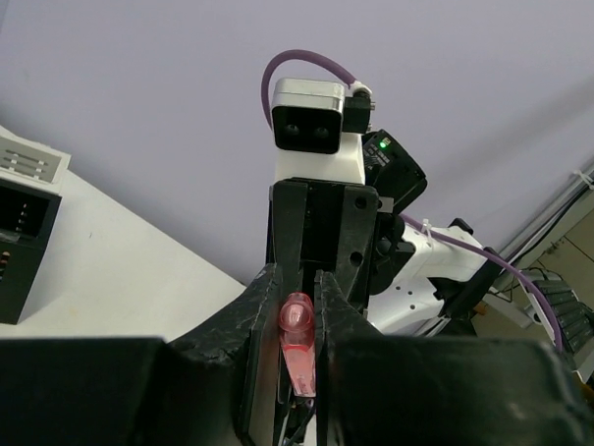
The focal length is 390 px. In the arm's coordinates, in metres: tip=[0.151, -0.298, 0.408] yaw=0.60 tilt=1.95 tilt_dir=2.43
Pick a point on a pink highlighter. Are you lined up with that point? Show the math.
Pink highlighter: at (297, 309)
Spot straight below the gripper: below the image
Offset right in the image ≈ 0.000 m
Offset up in the image ≈ -0.023 m, after correcting for the viewing angle (in raw pixels, the point is above the landing spot)
Image right, in the arm's axes = (cos(yaw), sin(yaw)) = (cos(0.60), sin(0.60)) = (0.825, 0.565)
Image up, in the arm's axes = (-sin(yaw), cos(yaw)) = (-0.565, 0.825)
Move = offset right · image right + offset up · image up = 0.000 · (0.825, 0.565) + (-0.023) · (-0.565, 0.825) = (0.013, -0.019) m
New position = tip + move = (0.151, -0.298) + (0.013, -0.019) = (0.164, -0.317) m
Distance to move = √(0.013² + (-0.019)²) = 0.023 m
Lined up (within 0.02 m)? 0.023 ≥ 0.02, so no
